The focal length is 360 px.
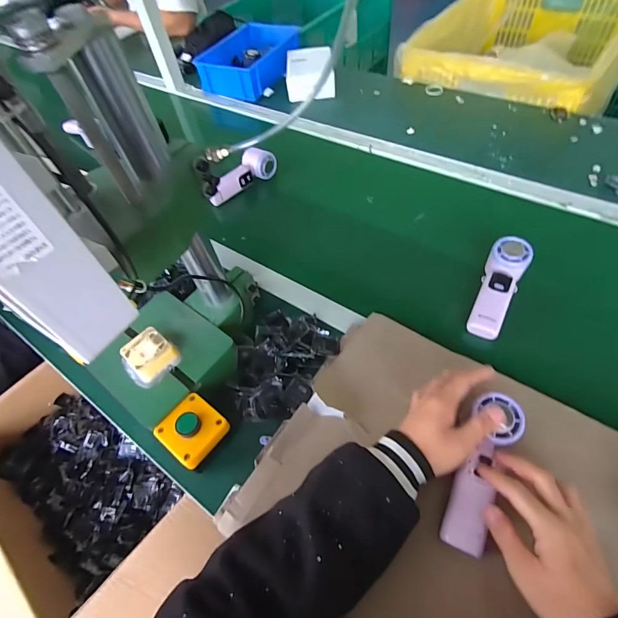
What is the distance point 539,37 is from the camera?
4.010ft

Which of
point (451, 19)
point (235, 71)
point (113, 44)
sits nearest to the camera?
point (113, 44)

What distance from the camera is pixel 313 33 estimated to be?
115.8cm

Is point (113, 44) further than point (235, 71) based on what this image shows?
No

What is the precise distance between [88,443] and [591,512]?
89.8cm

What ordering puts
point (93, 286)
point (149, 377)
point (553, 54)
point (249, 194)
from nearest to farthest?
1. point (93, 286)
2. point (149, 377)
3. point (249, 194)
4. point (553, 54)

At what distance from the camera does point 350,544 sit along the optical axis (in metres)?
0.342

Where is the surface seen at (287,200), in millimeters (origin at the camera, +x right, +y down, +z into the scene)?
(-50, -246, 820)

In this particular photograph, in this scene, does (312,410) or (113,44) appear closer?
(113,44)

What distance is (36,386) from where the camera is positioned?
78.8 centimetres

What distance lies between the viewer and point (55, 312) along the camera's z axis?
0.204m

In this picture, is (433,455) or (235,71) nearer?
(433,455)

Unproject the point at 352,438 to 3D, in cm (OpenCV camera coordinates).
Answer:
(5.5, 16.4, 45.7)

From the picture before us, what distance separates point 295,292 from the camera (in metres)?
0.603

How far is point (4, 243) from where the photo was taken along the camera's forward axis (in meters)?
0.173

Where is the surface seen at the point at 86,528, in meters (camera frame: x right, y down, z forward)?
(-0.421, 0.417, 0.687)

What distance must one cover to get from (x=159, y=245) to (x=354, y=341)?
0.993ft

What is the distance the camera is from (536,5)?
3.833 feet

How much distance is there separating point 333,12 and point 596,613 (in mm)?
1499

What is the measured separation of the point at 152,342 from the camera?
483 millimetres

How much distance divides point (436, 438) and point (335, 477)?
111 millimetres

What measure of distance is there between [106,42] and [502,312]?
1.772ft

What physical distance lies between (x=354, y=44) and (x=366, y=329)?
4.215 ft
